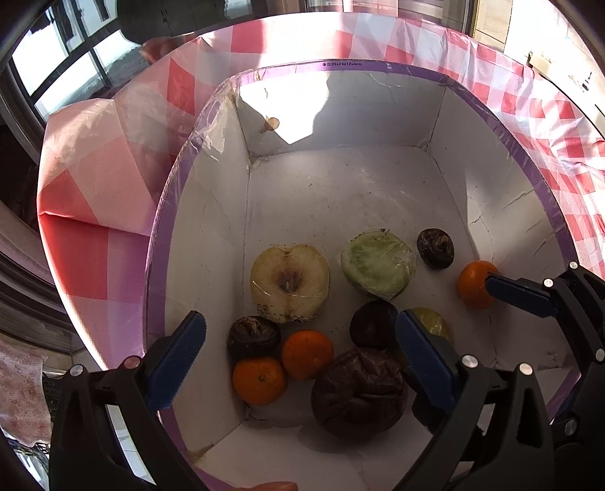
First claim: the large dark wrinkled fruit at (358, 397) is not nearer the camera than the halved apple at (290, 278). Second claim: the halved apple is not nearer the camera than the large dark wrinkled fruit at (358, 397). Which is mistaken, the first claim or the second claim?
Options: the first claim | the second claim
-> the first claim
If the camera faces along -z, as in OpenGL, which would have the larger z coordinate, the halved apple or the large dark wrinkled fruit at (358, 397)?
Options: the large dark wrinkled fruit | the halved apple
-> the large dark wrinkled fruit
